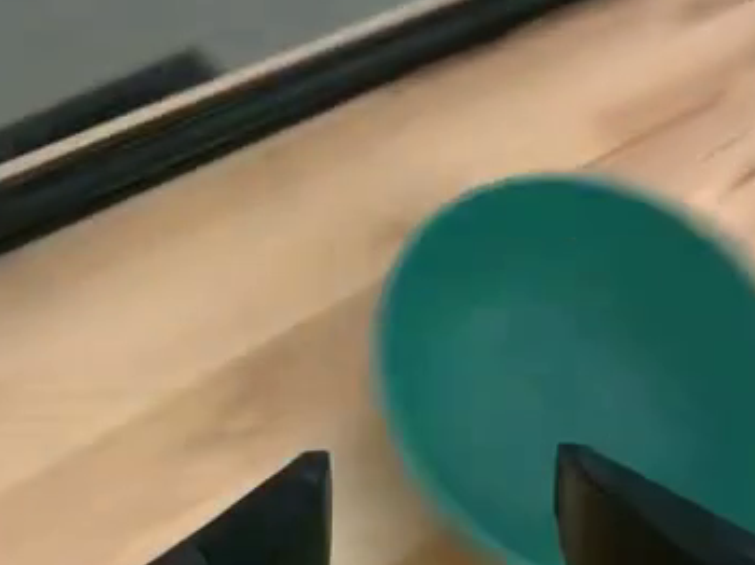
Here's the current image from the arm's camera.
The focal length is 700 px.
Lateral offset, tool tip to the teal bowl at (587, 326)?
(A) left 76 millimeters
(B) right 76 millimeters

B

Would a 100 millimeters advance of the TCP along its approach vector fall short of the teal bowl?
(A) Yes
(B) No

A

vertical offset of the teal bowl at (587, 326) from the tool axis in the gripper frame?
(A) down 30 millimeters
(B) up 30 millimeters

A

